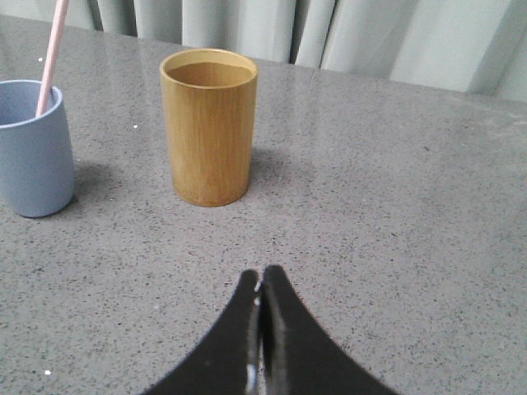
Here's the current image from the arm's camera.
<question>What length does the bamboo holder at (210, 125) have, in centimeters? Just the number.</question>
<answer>14.7</answer>
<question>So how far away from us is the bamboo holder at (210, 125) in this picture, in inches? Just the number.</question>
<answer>13.2</answer>
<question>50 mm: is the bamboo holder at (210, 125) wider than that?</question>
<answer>Yes</answer>
